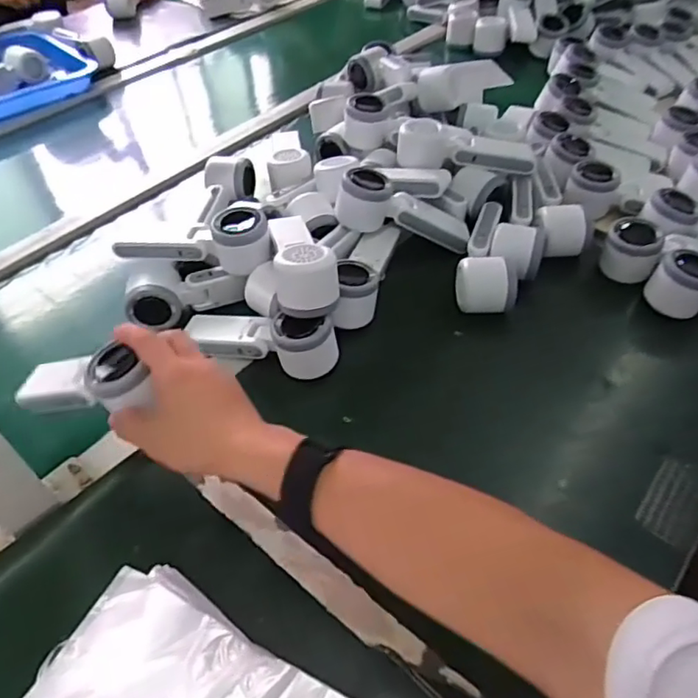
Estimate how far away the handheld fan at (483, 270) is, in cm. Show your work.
Edge pixels: (487, 202), (487, 313)
Real size ≈ 12.4 cm
Size in pixels = 313 − 202 = 111 px
Focal length ≈ 580 px
Distance = focal length × real size ÷ size in pixels = 580 × 12.4 ÷ 111 = 64.8 cm
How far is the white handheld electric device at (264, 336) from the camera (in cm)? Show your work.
Edge pixels: (186, 331), (337, 341)
Real size ≈ 14.9 cm
Size in pixels = √((337 − 186)² + (341 − 331)²) = 151 px
Distance = focal length × real size ÷ size in pixels = 580 × 14.9 ÷ 151 = 57.2 cm
